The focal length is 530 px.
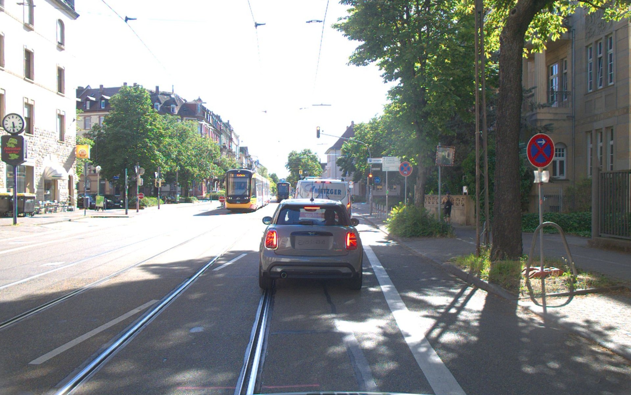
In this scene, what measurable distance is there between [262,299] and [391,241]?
11743 millimetres

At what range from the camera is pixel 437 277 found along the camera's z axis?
34.5ft

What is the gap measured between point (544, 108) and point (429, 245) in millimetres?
14000

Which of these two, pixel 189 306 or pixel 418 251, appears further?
pixel 418 251

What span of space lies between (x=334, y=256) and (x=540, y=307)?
3.13 m

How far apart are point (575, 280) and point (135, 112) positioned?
192ft

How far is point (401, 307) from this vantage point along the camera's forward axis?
24.4 feet

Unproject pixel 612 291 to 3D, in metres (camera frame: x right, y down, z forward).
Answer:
(4.75, 1.50, 8.64)

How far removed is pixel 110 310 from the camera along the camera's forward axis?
277 inches

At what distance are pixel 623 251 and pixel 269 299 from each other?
9901 millimetres

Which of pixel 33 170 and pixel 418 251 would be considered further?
pixel 33 170

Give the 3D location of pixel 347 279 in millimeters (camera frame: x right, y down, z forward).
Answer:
(476, 1421, 9252)

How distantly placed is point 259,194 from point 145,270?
37.2 metres

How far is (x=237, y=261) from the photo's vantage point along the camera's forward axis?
40.0ft

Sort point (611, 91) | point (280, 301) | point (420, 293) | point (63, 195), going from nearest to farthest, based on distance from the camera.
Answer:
point (280, 301), point (420, 293), point (611, 91), point (63, 195)

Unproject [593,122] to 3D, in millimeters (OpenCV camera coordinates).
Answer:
(13103, -3279, 25516)

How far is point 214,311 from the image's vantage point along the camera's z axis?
6.98 m

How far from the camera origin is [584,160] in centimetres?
2633

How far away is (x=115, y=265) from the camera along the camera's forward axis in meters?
11.5

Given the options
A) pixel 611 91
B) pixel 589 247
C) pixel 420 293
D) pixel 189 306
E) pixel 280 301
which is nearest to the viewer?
pixel 189 306

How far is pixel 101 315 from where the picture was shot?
6763 millimetres

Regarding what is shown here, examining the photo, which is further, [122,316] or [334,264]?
[334,264]

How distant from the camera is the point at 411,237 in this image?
19.6 m
